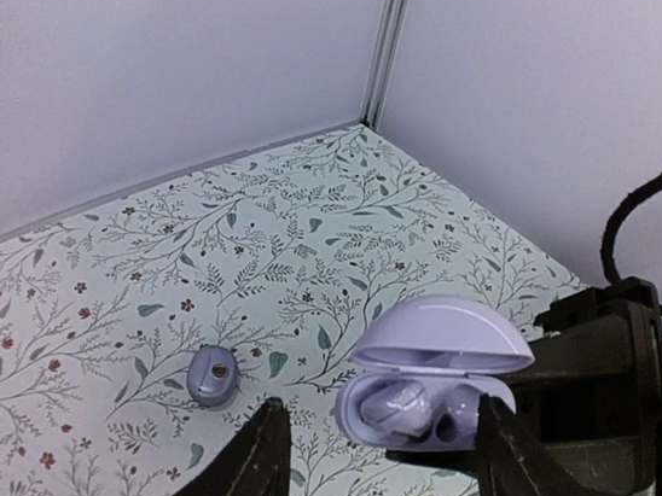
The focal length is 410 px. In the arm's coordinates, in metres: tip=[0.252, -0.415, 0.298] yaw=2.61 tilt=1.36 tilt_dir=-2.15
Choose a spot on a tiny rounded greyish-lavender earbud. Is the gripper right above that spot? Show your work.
Tiny rounded greyish-lavender earbud: pixel (399, 407)
Going straight down, the gripper lands at: (384, 416)
Offset right in the picture ≈ 0.001 m
Offset up in the picture ≈ 0.000 m
Picture right, in the arm's axes = (cos(yaw), sin(yaw)) = (cos(2.61), sin(2.61)) = (-0.862, 0.507)
Picture up, in the arm's axes = (-sin(yaw), cos(yaw)) = (-0.507, -0.862)
Move = offset right × picture right + offset up × picture up = 0.001 × (-0.862, 0.507) + 0.000 × (-0.507, -0.862) = (-0.001, 0.001) m
Goal = tip + move = (0.252, -0.415) + (-0.001, 0.001) = (0.251, -0.414) m
Distance to move = √((-0.001)² + 0.001²) = 0.001 m
Lined up (within 0.02 m)? 0.001 < 0.02, so yes
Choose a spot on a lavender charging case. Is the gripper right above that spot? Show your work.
Lavender charging case: pixel (447, 343)
Going straight down, the gripper lands at: (384, 416)
Offset right in the picture ≈ 0.010 m
Offset up in the picture ≈ 0.011 m
Picture right, in the arm's axes = (cos(yaw), sin(yaw)) = (cos(2.61), sin(2.61)) = (-0.862, 0.507)
Picture up, in the arm's axes = (-sin(yaw), cos(yaw)) = (-0.507, -0.862)
Move = offset right × picture right + offset up × picture up = 0.010 × (-0.862, 0.507) + 0.011 × (-0.507, -0.862) = (-0.014, -0.004) m
Goal = tip + move = (0.252, -0.415) + (-0.014, -0.004) = (0.238, -0.419) m
Distance to move = √((-0.014)² + (-0.004)²) = 0.015 m
Lined up (within 0.02 m)? 0.015 < 0.02, so yes
